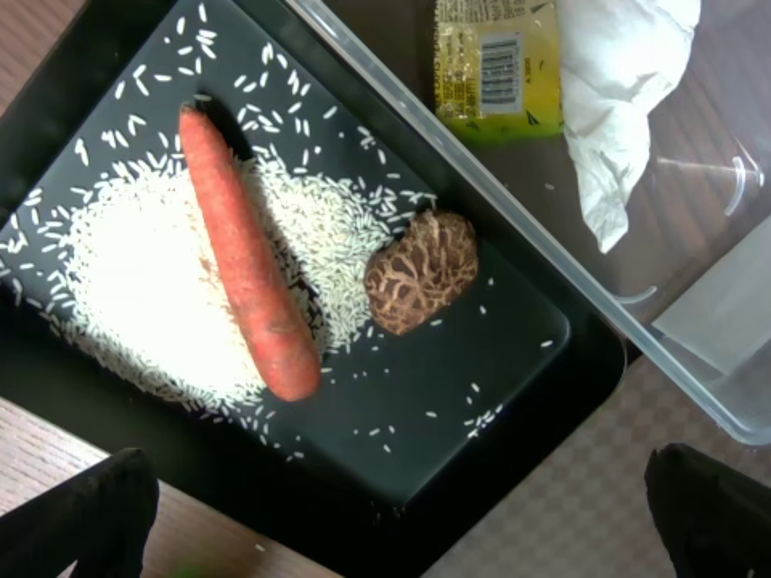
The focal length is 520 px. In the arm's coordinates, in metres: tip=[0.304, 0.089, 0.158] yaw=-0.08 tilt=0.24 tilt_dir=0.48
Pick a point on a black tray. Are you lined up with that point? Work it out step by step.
Black tray: at (370, 508)
Going straight down, the gripper lands at: (331, 249)
Error right in the image ≈ 0.019 m
Error up in the image ≈ -0.160 m
Image right, in the arm's axes = (cos(yaw), sin(yaw)) = (cos(-0.08), sin(-0.08)) = (0.997, -0.080)
Image up, in the arm's axes = (-sin(yaw), cos(yaw)) = (0.080, 0.997)
Move = error right × image right + error up × image up = 0.019 × (0.997, -0.080) + (-0.160) × (0.080, 0.997) = (0.006, -0.161) m
Goal = tip + move = (0.304, 0.089) + (0.006, -0.161) = (0.310, -0.072) m
Distance to move = √(0.006² + (-0.161)²) = 0.161 m
Lined up (within 0.02 m)? 0.161 ≥ 0.02, so no
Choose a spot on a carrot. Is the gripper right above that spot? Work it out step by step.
Carrot: at (273, 328)
Going straight down, the gripper lands at: (331, 249)
Error right in the image ≈ -0.027 m
Error up in the image ≈ -0.028 m
Image right, in the arm's axes = (cos(yaw), sin(yaw)) = (cos(-0.08), sin(-0.08)) = (0.997, -0.080)
Image up, in the arm's axes = (-sin(yaw), cos(yaw)) = (0.080, 0.997)
Move = error right × image right + error up × image up = -0.027 × (0.997, -0.080) + (-0.028) × (0.080, 0.997) = (-0.029, -0.026) m
Goal = tip + move = (0.304, 0.089) + (-0.029, -0.026) = (0.275, 0.063) m
Distance to move = √((-0.029)² + (-0.026)²) = 0.039 m
Lined up (within 0.02 m)? 0.039 ≥ 0.02, so no
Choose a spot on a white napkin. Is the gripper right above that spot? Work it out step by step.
White napkin: at (627, 37)
Going straight down, the gripper lands at: (331, 249)
Error right in the image ≈ 0.125 m
Error up in the image ≈ 0.093 m
Image right, in the arm's axes = (cos(yaw), sin(yaw)) = (cos(-0.08), sin(-0.08)) = (0.997, -0.080)
Image up, in the arm's axes = (-sin(yaw), cos(yaw)) = (0.080, 0.997)
Move = error right × image right + error up × image up = 0.125 × (0.997, -0.080) + 0.093 × (0.080, 0.997) = (0.132, 0.083) m
Goal = tip + move = (0.304, 0.089) + (0.132, 0.083) = (0.436, 0.172) m
Distance to move = √(0.132² + 0.083²) = 0.156 m
Lined up (within 0.02 m)? 0.156 ≥ 0.02, so no
